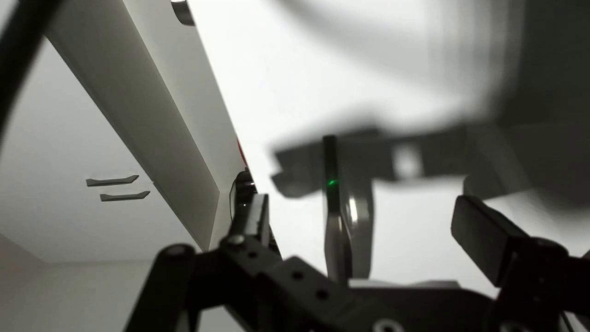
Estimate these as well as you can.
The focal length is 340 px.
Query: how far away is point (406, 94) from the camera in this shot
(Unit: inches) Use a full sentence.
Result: The distance between the lens and point (406, 94) is 5.3 in.
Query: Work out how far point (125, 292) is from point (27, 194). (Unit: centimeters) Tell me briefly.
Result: Straight-line distance, point (125, 292) to point (27, 194): 55.8 cm.
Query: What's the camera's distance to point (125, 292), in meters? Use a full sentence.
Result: Point (125, 292) lies at roughly 1.409 m from the camera.
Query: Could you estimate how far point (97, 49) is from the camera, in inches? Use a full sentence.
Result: Point (97, 49) has a depth from the camera of 31.8 in.
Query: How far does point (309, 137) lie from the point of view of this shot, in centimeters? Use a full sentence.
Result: The distance between the lens and point (309, 137) is 15.1 cm.
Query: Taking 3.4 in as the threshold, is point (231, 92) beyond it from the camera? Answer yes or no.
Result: Yes.
